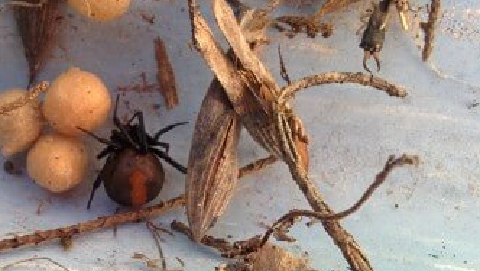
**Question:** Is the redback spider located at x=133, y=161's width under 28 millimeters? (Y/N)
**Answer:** Y.

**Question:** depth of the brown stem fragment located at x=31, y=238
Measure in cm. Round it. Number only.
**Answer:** 20

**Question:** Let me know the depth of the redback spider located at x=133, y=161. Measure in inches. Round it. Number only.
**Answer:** 8

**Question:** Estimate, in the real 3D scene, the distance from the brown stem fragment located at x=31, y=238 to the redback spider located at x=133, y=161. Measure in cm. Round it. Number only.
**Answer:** 2

